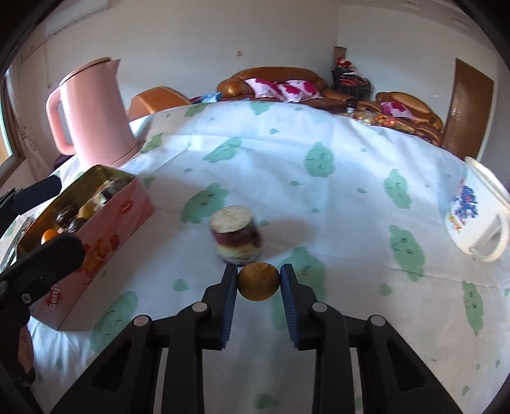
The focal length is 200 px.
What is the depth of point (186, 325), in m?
0.064
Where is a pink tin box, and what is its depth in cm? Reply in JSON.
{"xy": [105, 223], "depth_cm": 14.5}
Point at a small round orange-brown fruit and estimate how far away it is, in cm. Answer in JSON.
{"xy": [259, 281], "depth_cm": 11.0}
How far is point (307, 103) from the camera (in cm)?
211.6
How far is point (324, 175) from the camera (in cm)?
24.0
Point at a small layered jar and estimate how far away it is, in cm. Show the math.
Position in the image: (236, 237)
Edge pixels: (215, 241), (257, 229)
Size in pixels = √((257 - 215)² + (241 - 229)²) = 44 px
Actual size ≈ 3.2 cm
Distance = focal length · actual size / size in pixels = 200 · 3.2 / 44 = 14.5 cm
